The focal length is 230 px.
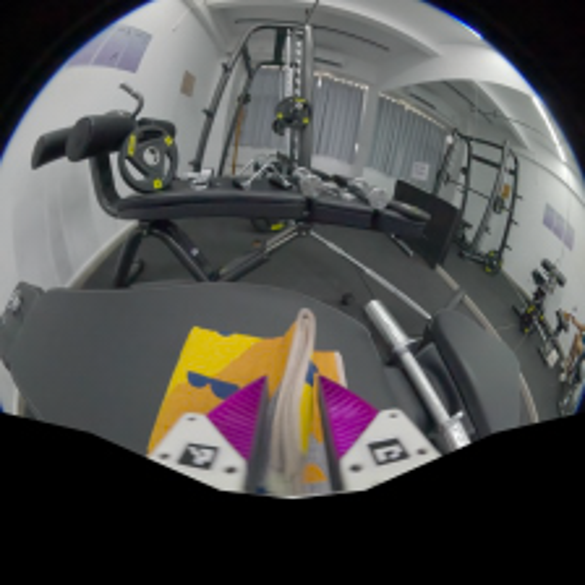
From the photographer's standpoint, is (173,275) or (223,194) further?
(173,275)

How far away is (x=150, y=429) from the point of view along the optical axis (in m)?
0.155

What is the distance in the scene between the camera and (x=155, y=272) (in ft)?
4.110

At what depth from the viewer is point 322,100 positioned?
325.6 centimetres

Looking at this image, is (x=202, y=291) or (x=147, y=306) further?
(x=202, y=291)

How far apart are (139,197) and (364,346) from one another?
729 mm

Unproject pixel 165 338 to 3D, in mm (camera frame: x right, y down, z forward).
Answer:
(-160, 58, 252)

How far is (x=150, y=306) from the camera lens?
0.287 m

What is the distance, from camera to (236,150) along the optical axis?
11.970 ft

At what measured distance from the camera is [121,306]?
10.82 inches

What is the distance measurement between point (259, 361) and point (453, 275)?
2575mm

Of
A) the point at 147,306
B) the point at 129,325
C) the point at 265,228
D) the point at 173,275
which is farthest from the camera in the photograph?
the point at 265,228

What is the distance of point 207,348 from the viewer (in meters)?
0.238

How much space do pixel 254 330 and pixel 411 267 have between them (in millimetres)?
2061

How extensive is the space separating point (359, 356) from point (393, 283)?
152.0 centimetres

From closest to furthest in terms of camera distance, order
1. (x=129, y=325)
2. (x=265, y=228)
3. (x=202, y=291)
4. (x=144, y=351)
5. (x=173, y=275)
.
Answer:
(x=144, y=351) → (x=129, y=325) → (x=202, y=291) → (x=173, y=275) → (x=265, y=228)

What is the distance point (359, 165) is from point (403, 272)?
11.091ft

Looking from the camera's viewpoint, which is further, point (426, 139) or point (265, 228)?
point (426, 139)

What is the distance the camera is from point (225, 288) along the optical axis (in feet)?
1.141

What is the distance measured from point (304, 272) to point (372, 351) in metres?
1.232

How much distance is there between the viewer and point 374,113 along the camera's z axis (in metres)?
3.369

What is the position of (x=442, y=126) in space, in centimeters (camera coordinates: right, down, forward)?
(367.2, -404.7, 343.1)

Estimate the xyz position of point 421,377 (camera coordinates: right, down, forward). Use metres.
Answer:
(0.215, 0.143, 0.318)
